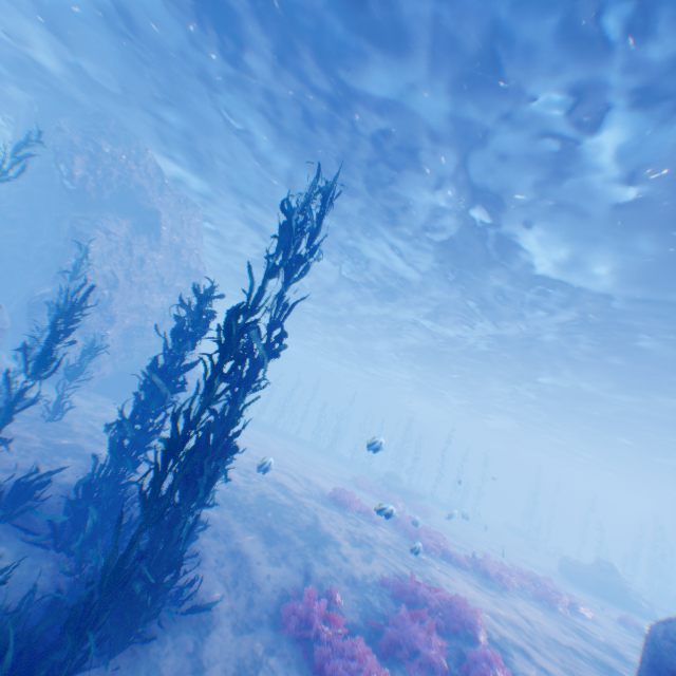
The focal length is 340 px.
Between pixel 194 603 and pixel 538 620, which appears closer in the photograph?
pixel 194 603

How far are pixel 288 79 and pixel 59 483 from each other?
13052mm

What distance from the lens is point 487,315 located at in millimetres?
20422

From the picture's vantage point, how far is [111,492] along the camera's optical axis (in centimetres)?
679

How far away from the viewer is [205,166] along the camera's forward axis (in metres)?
17.5

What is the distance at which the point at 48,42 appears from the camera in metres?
13.7

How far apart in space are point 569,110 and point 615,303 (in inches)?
388

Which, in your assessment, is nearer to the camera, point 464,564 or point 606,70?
point 606,70

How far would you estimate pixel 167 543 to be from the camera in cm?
542

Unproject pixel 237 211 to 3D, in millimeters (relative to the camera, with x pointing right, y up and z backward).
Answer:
(-6174, 7725, -20688)

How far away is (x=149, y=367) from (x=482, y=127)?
439 inches

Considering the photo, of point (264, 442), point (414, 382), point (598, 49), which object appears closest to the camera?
point (598, 49)

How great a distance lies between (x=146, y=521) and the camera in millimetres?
4719

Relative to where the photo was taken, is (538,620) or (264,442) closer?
(538,620)

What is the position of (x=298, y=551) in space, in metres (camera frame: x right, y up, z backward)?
(-1.14, -6.15, -9.72)

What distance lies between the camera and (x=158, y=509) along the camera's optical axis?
4.81 meters

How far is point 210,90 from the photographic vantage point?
12.7 m

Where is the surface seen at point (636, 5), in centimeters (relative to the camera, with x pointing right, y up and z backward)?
(583, 650, -661)

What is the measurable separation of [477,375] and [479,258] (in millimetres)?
18967

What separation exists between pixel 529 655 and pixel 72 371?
14719 millimetres

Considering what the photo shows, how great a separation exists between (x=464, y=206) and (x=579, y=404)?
24099mm

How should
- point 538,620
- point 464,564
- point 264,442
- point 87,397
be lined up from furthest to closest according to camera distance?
point 264,442
point 87,397
point 464,564
point 538,620

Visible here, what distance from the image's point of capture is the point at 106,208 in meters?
17.6
